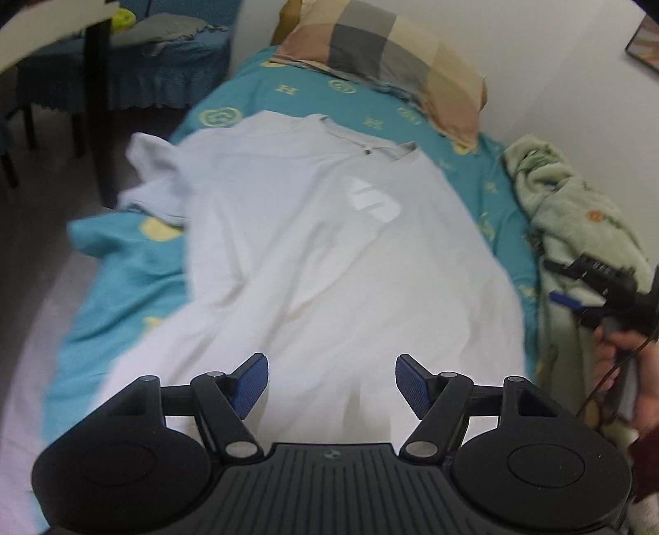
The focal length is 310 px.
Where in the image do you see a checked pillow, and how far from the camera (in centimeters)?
[383, 70], 74.8 centimeters

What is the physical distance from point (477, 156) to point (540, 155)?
0.683 ft

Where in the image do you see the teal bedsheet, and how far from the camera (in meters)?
(136, 288), 0.246 meters

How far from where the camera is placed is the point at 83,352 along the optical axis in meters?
0.209

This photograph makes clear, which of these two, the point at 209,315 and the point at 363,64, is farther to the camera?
the point at 363,64

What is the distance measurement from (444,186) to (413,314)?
0.313m

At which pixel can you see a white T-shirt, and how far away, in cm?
[330, 247], 34.8 cm

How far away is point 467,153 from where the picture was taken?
0.790m

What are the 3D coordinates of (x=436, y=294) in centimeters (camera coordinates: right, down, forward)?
(12.7, 0.6, 36.5)

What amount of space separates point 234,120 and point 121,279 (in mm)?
356

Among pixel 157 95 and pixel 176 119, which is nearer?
pixel 157 95

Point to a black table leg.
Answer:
(93, 103)

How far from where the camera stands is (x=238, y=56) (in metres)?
0.947

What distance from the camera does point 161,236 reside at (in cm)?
29.2

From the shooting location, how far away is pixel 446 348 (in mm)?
325

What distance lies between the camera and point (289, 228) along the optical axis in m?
0.323

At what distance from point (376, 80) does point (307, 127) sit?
46.6cm

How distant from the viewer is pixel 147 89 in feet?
2.179

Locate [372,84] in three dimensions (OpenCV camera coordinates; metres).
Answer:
(0.116, -0.595, 0.751)

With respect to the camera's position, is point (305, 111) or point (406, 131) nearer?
point (305, 111)

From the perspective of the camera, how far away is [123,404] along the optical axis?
0.239 ft
